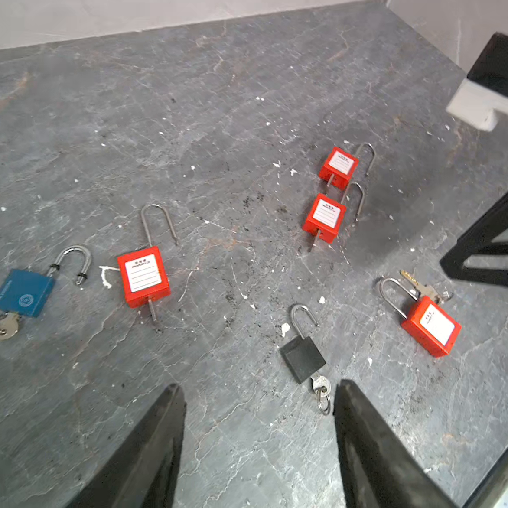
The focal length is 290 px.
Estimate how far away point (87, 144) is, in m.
0.363
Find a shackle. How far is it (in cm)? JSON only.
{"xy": [83, 249], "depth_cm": 29.3}
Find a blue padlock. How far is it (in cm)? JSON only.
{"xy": [24, 291], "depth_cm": 25.9}
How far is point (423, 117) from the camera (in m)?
0.510
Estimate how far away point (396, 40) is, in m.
0.629
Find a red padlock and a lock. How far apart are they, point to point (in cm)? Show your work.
Red padlock: pixel (340, 164), depth: about 38.8 cm
Lock: pixel (432, 327), depth: about 29.9 cm
Offset across the image: about 19.0 cm
Depth offset = 38.8 - 29.9 = 8.9 cm
Total distance = sqrt(offset across the image^2 + depth offset^2) = sqrt(19.0^2 + 8.9^2) = 21.0 cm
